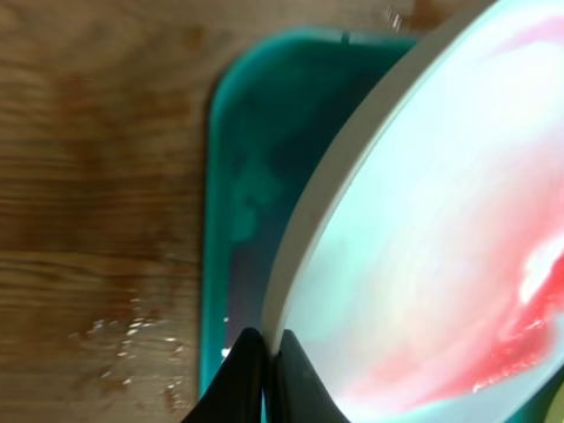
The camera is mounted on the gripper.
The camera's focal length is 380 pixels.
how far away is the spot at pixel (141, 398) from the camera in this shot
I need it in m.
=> approx. 0.237 m
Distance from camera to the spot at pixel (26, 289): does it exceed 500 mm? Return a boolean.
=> false
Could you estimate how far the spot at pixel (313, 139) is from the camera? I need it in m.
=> approx. 0.212 m
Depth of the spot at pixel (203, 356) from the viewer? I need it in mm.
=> approx. 234 mm
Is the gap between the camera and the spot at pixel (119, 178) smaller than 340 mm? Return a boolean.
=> true
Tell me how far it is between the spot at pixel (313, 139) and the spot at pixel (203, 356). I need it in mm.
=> approx. 147 mm
